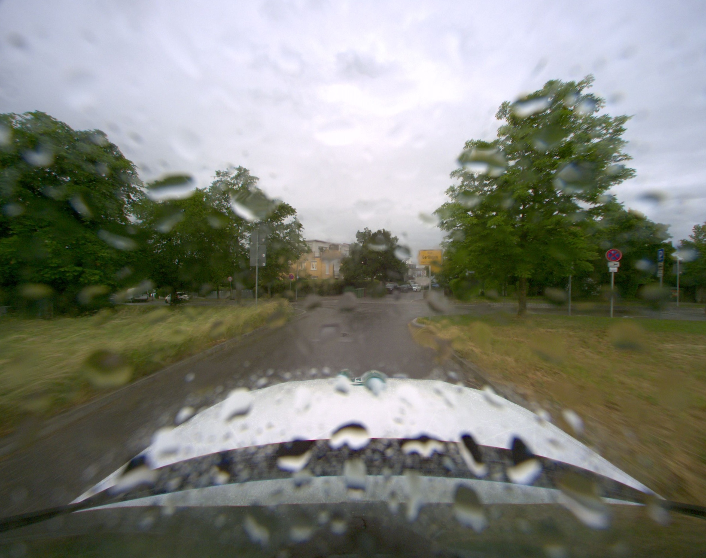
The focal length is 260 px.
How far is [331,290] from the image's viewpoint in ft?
116

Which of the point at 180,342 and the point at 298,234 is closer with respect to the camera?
the point at 180,342

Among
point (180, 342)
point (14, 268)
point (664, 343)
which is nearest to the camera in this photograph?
point (180, 342)

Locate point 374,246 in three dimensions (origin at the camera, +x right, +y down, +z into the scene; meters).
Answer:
(2.41, -4.43, 38.32)

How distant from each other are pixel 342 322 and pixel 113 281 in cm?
1309

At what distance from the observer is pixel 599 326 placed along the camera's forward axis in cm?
850

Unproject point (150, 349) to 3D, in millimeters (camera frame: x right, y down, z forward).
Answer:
(-3406, 1160, 4329)

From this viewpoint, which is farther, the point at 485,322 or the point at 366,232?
the point at 366,232

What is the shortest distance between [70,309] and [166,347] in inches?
633

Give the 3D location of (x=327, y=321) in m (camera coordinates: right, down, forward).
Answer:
(-1.30, 1.82, 11.20)

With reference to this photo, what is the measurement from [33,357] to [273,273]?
15219 mm

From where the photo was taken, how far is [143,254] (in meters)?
18.5

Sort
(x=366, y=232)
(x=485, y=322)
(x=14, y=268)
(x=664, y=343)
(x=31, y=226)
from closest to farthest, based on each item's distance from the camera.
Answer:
(x=664, y=343) < (x=485, y=322) < (x=14, y=268) < (x=31, y=226) < (x=366, y=232)

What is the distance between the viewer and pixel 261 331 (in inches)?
325

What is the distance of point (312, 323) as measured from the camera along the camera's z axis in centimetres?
1023

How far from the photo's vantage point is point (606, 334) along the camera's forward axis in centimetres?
731

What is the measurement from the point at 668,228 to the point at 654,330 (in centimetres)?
1524

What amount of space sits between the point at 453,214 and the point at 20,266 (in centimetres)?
1881

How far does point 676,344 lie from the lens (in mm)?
6108

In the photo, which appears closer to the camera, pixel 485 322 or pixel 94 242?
pixel 485 322

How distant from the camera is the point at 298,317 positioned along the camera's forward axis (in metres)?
12.8

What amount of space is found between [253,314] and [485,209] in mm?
9954

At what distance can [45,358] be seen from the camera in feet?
10.2
